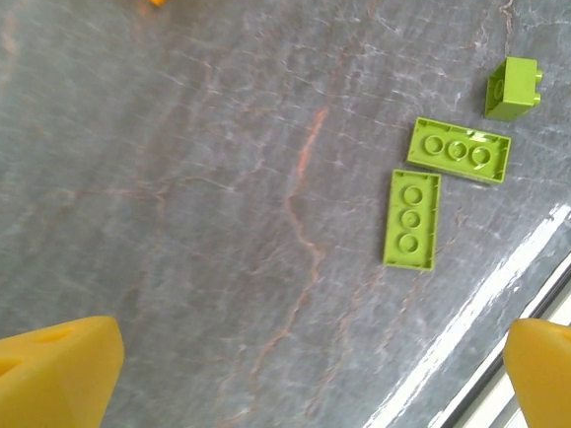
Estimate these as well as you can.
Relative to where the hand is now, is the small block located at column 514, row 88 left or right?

Right.

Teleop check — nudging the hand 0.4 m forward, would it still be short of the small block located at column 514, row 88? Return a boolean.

False

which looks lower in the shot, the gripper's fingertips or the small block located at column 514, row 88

The gripper's fingertips.

